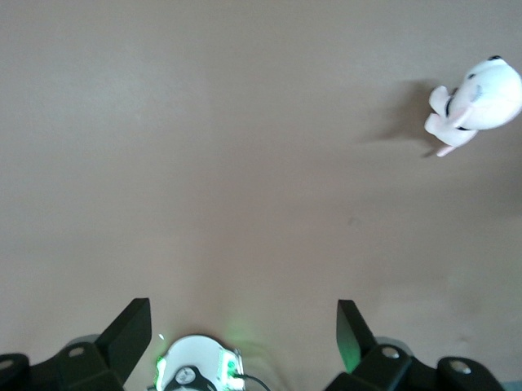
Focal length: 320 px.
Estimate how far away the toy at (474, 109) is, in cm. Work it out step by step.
True size ≈ 8.8 cm
Opposite edges: (461, 83), (485, 129)
Size in pixels = √((485 - 461)² + (129 - 83)²) = 52 px
Depth = focal length × true size / size in pixels = 320 × 8.8 / 52 = 54.2 cm
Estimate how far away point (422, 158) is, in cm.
67.7
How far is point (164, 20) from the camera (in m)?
0.582
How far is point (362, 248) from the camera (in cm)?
72.3
